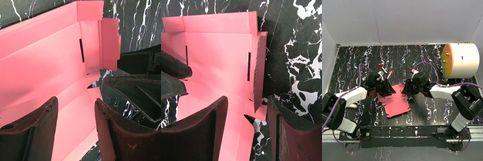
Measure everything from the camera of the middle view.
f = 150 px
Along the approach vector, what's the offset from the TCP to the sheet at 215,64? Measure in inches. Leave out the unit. 2.6
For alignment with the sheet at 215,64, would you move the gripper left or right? left
